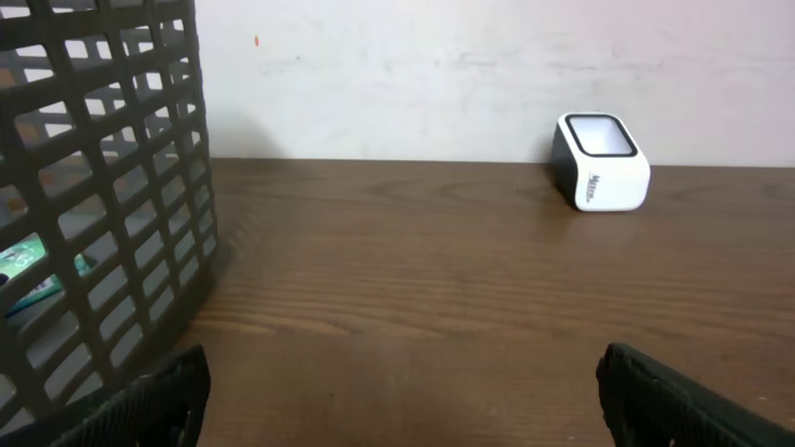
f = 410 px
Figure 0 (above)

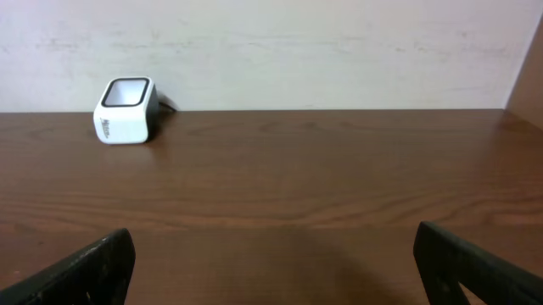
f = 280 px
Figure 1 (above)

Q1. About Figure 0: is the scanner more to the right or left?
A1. right

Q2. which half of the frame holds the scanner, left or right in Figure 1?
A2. left

